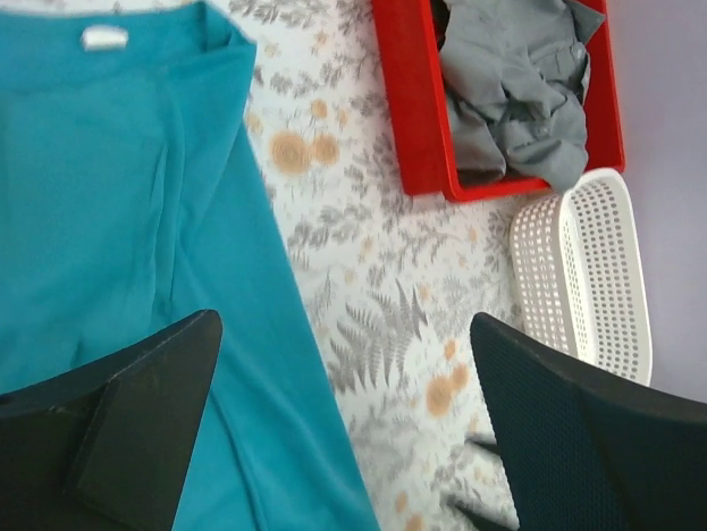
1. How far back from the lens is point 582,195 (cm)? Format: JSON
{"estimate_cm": 68.6}
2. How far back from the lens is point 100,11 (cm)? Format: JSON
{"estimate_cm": 30.5}
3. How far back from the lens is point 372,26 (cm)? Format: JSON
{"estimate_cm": 47.0}
